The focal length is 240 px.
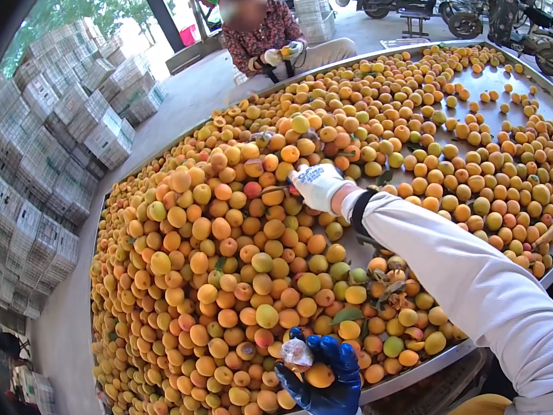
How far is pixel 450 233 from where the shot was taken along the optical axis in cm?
23.2

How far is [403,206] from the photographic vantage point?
1.015 feet

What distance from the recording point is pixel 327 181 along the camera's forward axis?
0.438m

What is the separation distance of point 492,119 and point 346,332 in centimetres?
83.2

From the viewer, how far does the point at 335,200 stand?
0.413m

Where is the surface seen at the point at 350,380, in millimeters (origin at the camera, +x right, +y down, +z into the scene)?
(90, 243, 267)

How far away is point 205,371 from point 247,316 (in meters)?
0.165

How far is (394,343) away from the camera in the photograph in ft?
1.138

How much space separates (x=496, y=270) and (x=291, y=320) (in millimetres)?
348

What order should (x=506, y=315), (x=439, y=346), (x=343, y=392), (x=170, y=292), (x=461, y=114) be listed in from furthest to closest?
1. (x=461, y=114)
2. (x=170, y=292)
3. (x=439, y=346)
4. (x=343, y=392)
5. (x=506, y=315)

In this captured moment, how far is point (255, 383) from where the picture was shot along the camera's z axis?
398 millimetres

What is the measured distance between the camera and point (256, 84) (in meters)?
1.103

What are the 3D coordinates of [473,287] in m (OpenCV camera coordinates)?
(0.199, 0.083, 0.180)

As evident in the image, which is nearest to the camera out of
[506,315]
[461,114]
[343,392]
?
[506,315]

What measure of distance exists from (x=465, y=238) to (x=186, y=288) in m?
0.546

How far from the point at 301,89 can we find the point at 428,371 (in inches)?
34.69

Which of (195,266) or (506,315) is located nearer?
(506,315)

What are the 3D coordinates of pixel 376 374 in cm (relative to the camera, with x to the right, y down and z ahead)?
(16.3, 30.2, 33.4)

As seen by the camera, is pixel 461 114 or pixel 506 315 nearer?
pixel 506 315

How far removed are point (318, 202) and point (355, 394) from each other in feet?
1.072

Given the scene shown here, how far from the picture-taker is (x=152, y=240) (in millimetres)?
510

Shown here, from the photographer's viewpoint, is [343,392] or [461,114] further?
[461,114]

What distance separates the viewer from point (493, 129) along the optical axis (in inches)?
20.77
